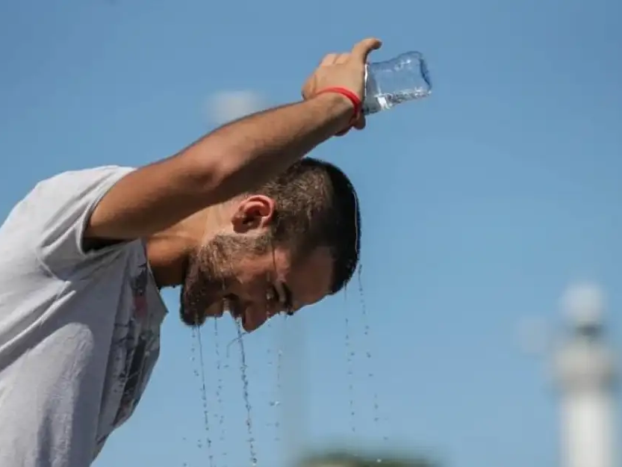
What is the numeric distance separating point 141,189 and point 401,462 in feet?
96.2

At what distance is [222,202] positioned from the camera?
25.0 ft

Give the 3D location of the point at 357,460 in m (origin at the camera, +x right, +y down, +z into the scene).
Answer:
(0.50, 2.43, 29.39)

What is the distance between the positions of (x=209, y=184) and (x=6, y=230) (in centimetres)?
79

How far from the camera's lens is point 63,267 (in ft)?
25.4

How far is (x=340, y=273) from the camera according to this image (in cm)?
929

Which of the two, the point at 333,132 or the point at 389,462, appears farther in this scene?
the point at 389,462

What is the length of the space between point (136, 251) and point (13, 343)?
0.61 meters

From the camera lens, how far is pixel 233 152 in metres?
7.39

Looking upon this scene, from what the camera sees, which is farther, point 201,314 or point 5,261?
point 201,314

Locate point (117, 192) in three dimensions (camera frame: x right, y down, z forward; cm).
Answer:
(-53, -11, 756)

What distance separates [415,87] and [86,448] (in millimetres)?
2266

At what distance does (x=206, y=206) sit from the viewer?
24.8ft

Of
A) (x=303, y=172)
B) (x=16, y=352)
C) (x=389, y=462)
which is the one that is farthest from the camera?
(x=389, y=462)

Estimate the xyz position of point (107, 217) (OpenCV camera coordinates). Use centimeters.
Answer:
(-56, -4, 756)

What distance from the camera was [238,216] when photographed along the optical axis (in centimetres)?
873

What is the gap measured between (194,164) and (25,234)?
63 centimetres

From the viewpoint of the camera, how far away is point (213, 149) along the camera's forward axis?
7407 millimetres

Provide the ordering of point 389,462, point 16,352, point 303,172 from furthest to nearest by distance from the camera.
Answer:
point 389,462 → point 303,172 → point 16,352

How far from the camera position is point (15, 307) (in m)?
7.70

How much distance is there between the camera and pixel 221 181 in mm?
7375

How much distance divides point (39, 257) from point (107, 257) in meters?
0.23
